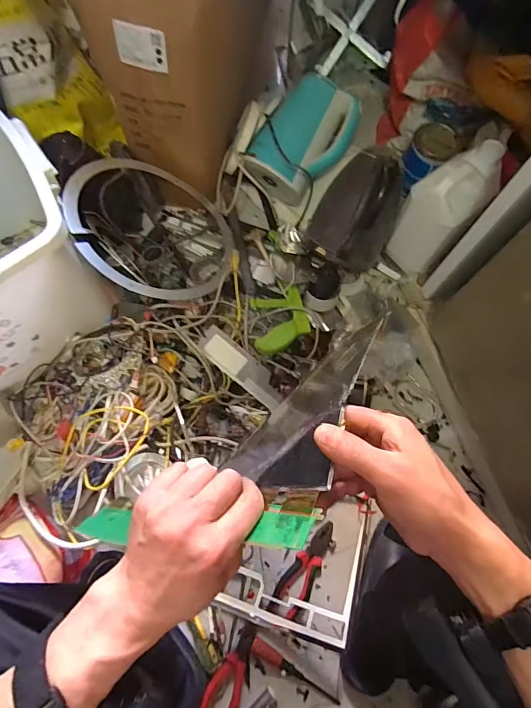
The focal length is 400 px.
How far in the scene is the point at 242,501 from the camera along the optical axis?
289 millimetres

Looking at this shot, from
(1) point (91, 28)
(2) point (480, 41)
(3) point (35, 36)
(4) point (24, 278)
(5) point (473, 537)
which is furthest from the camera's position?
(2) point (480, 41)

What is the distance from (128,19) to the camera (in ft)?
2.018

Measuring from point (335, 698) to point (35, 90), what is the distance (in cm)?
123.8

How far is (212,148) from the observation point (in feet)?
2.749

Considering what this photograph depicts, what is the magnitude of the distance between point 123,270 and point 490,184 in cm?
65.2

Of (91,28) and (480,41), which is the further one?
(480,41)

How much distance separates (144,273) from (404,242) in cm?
52.7

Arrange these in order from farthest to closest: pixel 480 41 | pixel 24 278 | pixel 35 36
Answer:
pixel 480 41 > pixel 35 36 > pixel 24 278

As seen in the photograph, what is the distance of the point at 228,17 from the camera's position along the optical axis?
67.4cm

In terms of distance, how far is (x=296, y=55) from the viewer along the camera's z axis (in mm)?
1042

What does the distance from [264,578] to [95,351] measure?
0.535m

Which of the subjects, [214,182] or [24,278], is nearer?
[24,278]

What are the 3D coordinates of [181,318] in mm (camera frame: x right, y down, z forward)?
(-167, -72, 788)

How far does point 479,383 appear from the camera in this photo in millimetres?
648

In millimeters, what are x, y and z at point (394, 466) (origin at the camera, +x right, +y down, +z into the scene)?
(89, 77, 273)

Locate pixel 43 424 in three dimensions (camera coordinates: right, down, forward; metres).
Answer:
(-0.437, 0.138, 0.785)

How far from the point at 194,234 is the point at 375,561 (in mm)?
727

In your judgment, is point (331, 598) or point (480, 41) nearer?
point (331, 598)

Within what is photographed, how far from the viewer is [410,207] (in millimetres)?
698

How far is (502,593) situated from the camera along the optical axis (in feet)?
0.868

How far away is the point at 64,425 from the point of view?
716 mm

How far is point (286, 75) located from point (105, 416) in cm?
106.7
